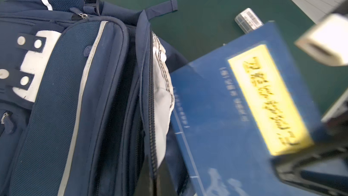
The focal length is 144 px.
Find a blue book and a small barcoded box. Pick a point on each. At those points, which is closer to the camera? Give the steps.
Blue book: pixel (239, 113), depth ≈ 13.5 cm
Small barcoded box: pixel (248, 19), depth ≈ 34.6 cm
Depths: 13.5 < 34.6
Closer to the camera: blue book
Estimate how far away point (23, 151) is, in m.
0.170
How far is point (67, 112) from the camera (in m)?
0.175
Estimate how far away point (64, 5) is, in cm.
23.3
